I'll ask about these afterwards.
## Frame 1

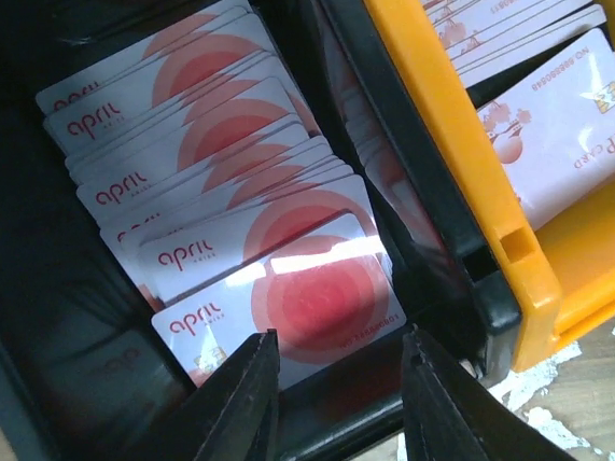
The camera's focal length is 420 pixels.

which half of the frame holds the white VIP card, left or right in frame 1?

Right.

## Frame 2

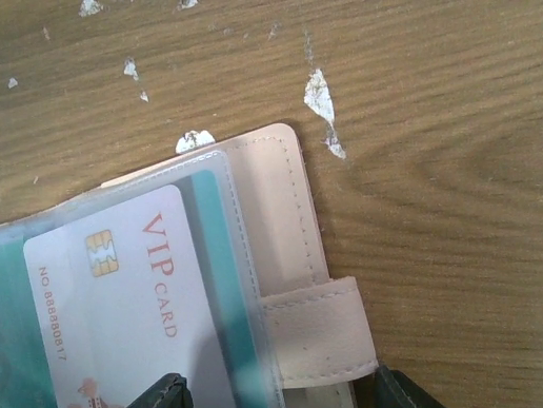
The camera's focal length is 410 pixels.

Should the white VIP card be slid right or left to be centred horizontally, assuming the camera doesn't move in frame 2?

Right.

